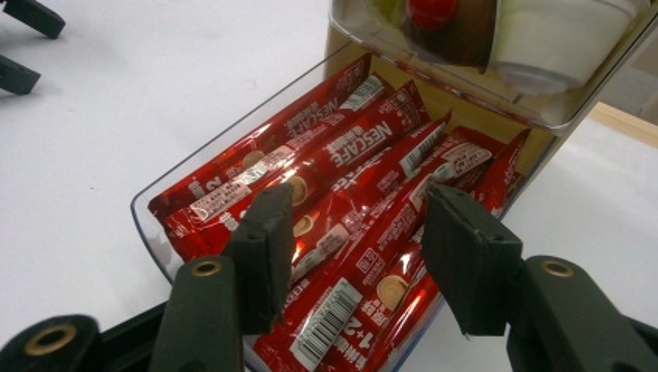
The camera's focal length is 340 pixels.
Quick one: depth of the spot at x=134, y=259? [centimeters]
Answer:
Approximately 18.7 centimeters
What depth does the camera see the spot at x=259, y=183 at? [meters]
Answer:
Approximately 0.153 meters
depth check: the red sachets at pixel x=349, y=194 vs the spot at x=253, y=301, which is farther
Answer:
The red sachets at pixel x=349, y=194
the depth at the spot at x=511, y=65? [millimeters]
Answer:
Approximately 128 millimeters
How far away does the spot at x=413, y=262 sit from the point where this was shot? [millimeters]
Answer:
Approximately 147 millimeters
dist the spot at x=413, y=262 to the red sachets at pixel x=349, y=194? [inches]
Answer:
Approximately 1.6 inches
